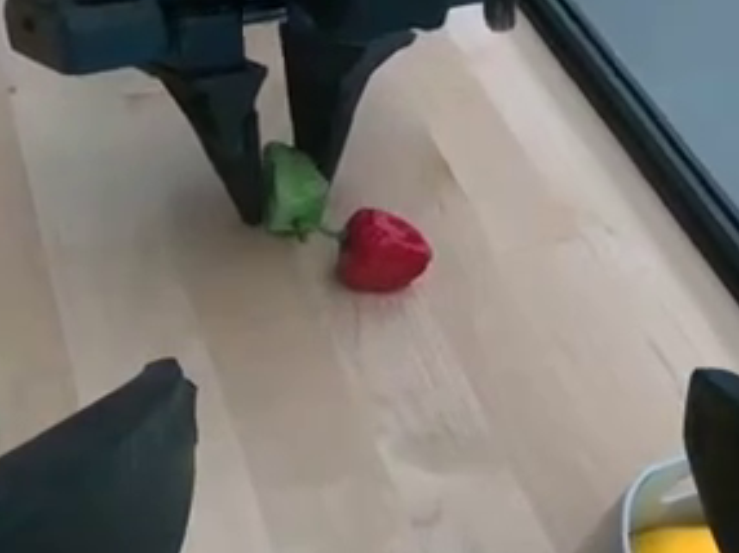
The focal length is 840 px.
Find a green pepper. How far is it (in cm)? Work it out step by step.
Pixel: (293, 189)
Opposite edges: (297, 148), (297, 236)
Apparent size = 236 − 148 = 88 px
Real size ≈ 3.6 cm
Distance from the camera = focal length × real size / apparent size = 840 × 3.6 / 88 = 34.4 cm
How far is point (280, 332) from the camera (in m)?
0.313
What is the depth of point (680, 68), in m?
2.139
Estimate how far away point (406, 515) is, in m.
0.281
